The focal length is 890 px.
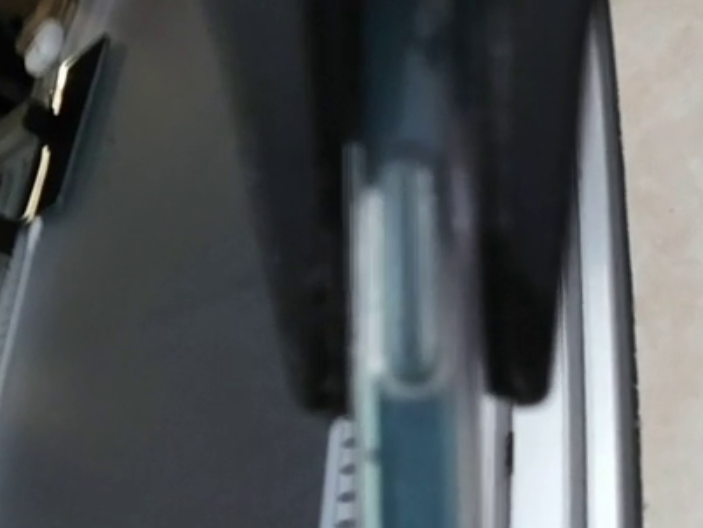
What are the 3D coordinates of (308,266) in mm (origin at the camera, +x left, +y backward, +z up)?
(4, -75, 0)

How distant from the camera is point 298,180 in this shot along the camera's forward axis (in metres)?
0.074

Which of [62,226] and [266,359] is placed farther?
[62,226]

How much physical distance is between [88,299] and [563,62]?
528 millimetres

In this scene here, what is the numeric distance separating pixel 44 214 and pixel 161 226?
18.6cm

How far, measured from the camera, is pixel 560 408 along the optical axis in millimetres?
290

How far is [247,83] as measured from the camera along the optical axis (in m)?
0.073

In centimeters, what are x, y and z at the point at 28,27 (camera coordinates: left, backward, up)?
(121.1, -318.2, 87.6)

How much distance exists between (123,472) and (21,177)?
1.171 ft

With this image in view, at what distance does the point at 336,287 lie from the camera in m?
0.075

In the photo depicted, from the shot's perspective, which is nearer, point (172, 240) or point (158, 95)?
point (172, 240)

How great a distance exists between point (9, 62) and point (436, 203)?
3.626 metres

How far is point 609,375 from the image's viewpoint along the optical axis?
0.926ft

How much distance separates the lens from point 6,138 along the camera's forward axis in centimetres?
73.9

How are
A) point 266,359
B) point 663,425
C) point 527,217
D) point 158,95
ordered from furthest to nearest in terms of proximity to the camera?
point 158,95 → point 266,359 → point 663,425 → point 527,217

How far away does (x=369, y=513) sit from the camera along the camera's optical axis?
0.222 feet

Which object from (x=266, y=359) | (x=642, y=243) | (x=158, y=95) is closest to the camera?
(x=642, y=243)

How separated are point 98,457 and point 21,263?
0.790 feet

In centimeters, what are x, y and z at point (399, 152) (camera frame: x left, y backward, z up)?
(-0.4, -7.2, 0.9)

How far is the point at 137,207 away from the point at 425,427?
51.5 centimetres

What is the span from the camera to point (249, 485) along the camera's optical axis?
381 millimetres

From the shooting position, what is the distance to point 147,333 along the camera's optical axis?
19.32 inches

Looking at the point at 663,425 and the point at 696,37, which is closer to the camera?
the point at 663,425
